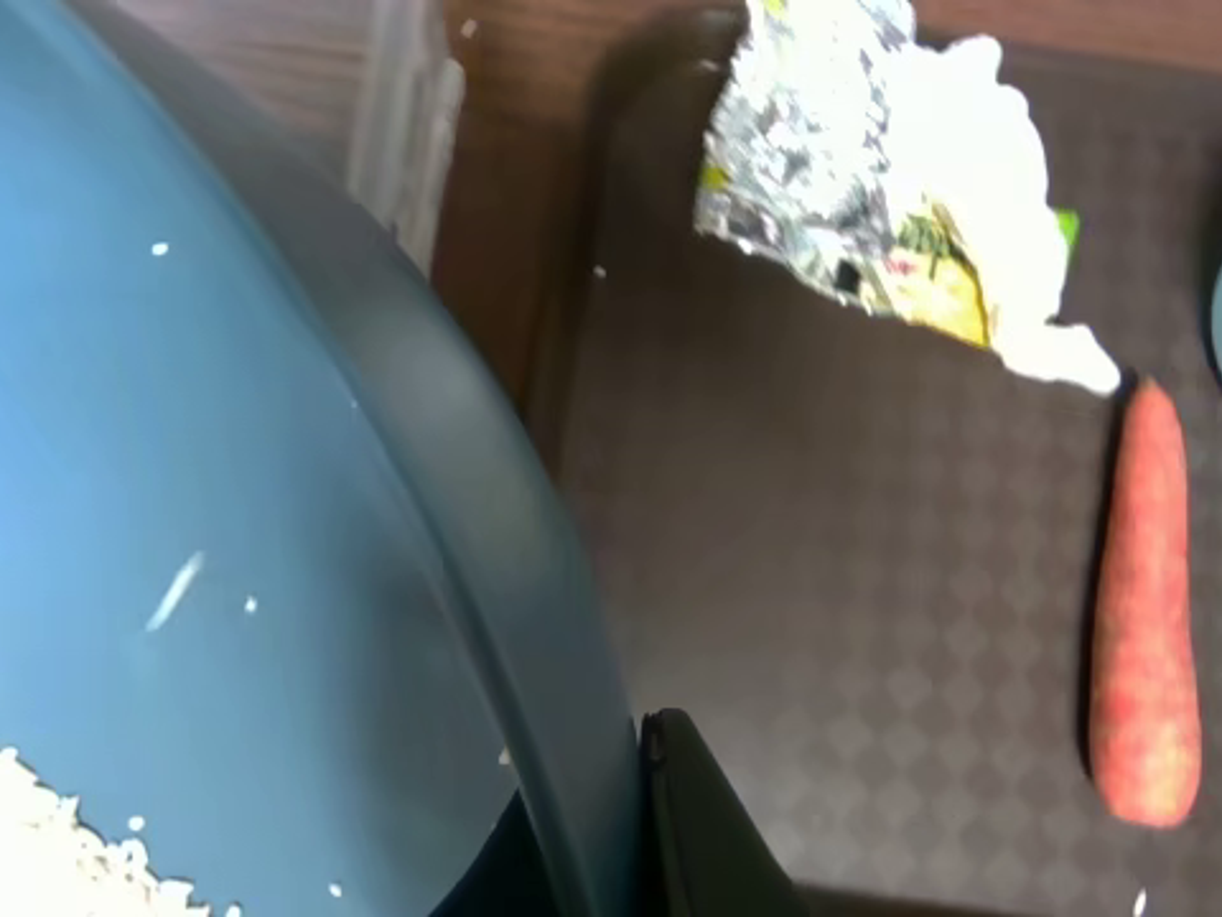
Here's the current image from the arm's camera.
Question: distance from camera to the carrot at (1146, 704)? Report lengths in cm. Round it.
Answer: Approximately 24 centimeters

